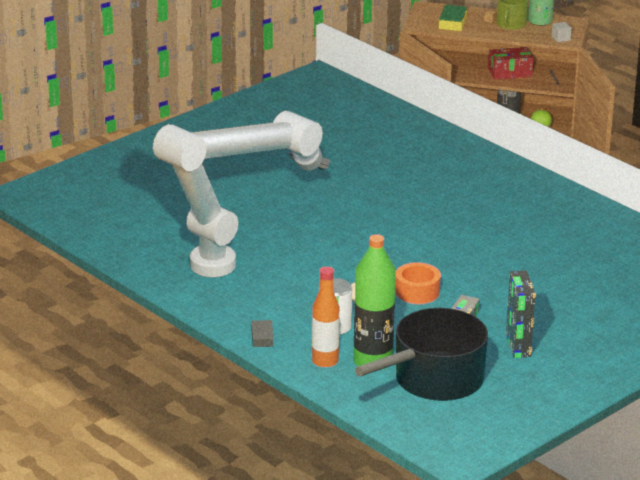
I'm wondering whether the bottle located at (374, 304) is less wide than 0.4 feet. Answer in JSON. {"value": true}
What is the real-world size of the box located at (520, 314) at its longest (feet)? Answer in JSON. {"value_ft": 0.6}
